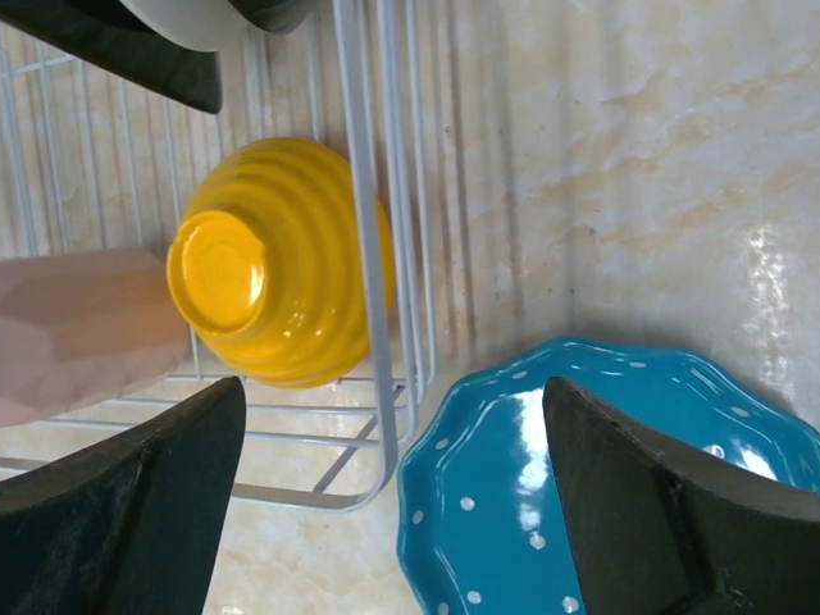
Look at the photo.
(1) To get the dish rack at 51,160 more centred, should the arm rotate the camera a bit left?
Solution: yes
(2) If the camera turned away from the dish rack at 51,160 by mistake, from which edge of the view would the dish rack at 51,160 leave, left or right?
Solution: left
